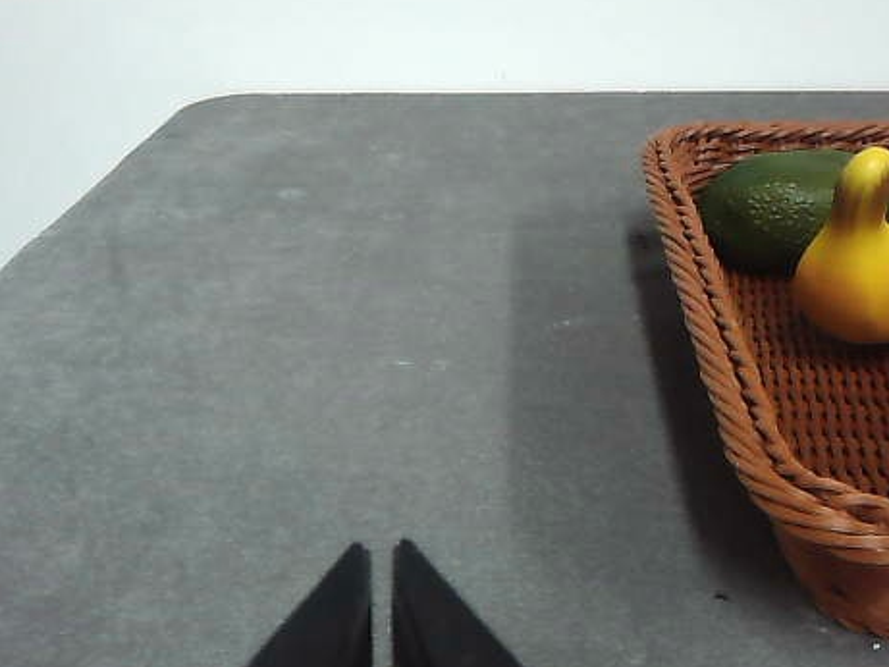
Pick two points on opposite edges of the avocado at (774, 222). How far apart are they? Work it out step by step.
Physical size ~ 5.5 cm
Edge pixels: (774, 153), (774, 274)
Apparent size = 274 - 153 = 121 px
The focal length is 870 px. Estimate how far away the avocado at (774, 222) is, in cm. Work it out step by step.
Depth = focal length * physical size / apparent size = 870 * 5.5 / 121 = 39.5 cm
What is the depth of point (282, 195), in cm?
55.3
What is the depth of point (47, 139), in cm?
76.7
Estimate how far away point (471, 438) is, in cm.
33.5
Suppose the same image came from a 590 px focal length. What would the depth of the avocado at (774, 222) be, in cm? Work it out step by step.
Depth = focal length * physical size / apparent size = 590 * 5.5 / 121 = 26.8 cm
